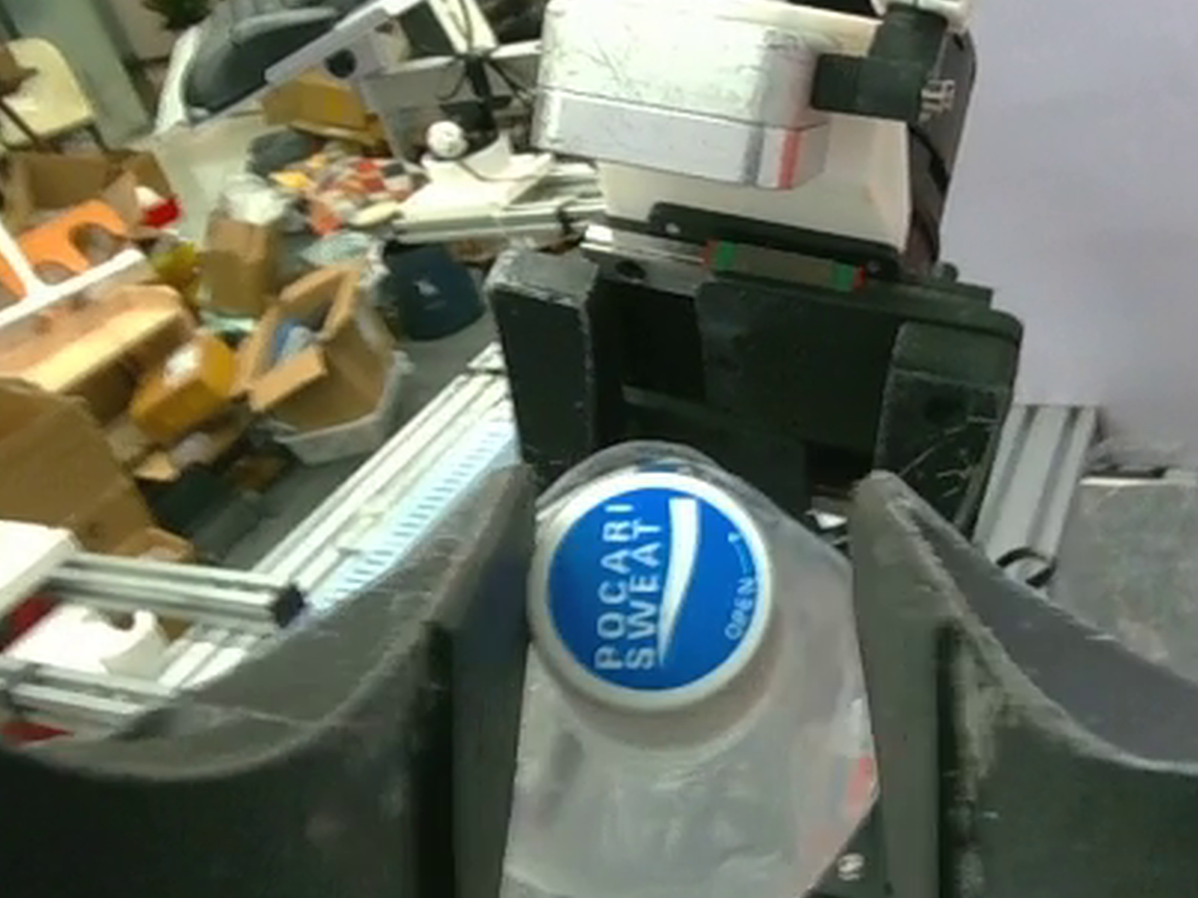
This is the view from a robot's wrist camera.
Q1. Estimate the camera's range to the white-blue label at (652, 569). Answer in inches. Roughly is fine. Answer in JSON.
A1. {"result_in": 5}

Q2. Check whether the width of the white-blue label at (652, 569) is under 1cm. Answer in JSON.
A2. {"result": false}

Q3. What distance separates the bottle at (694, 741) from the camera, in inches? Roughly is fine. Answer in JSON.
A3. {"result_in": 5}

